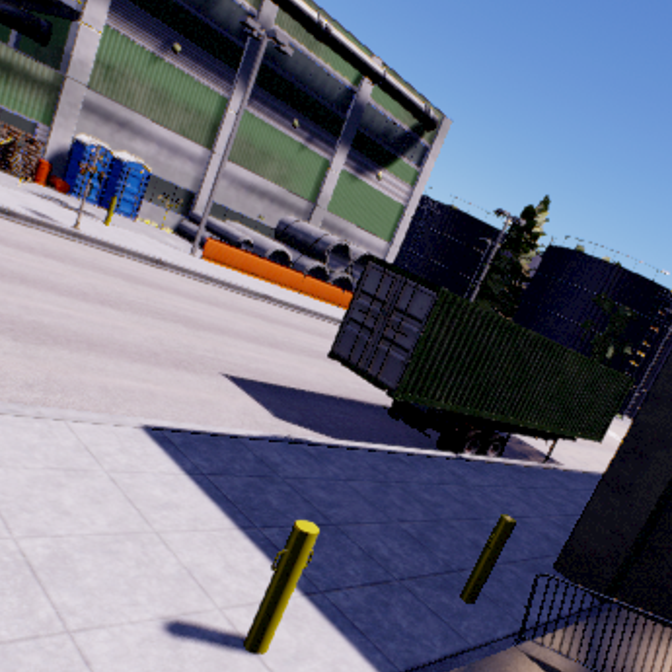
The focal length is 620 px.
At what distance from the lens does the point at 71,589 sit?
5.01 meters

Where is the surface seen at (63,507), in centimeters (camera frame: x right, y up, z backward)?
(-254, -167, -616)

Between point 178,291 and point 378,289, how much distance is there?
10.3m

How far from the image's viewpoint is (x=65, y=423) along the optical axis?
26.4 feet

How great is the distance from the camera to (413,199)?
166 feet

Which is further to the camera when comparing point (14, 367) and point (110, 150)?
point (110, 150)

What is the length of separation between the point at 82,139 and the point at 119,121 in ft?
9.08

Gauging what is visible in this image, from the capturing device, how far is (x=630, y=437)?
9.00 m

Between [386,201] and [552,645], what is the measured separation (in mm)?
44605

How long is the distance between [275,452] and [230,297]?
16.5 metres

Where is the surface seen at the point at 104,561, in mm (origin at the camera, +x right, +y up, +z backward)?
(-1988, -1996, -5511)

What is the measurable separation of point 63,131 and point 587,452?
29.6m

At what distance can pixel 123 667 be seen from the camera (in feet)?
14.3

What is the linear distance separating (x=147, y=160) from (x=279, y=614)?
119ft

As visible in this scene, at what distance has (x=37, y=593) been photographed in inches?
191

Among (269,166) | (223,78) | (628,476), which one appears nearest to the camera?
(628,476)

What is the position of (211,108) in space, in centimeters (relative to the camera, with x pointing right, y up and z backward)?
(-652, 1223, -3933)

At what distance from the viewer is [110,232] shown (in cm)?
2683

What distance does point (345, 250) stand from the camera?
4073cm

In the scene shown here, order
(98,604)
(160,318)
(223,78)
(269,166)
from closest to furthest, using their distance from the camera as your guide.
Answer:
(98,604)
(160,318)
(223,78)
(269,166)

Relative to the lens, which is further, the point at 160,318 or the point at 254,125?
the point at 254,125

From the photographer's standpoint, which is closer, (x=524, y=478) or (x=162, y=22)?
(x=524, y=478)

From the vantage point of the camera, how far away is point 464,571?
799cm
